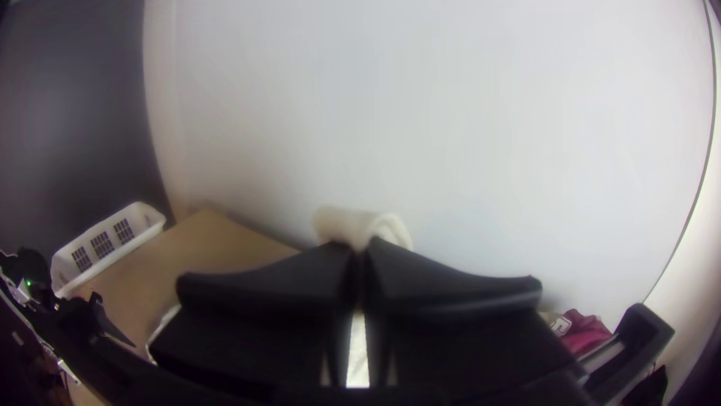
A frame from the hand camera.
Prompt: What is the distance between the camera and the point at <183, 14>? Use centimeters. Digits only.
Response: 71.2

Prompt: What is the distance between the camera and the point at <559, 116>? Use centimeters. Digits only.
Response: 36.5

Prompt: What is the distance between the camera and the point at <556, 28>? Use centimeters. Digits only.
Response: 30.7

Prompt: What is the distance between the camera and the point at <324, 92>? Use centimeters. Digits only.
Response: 56.3

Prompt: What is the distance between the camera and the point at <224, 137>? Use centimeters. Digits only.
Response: 78.8

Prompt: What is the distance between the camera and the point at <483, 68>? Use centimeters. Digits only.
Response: 40.4

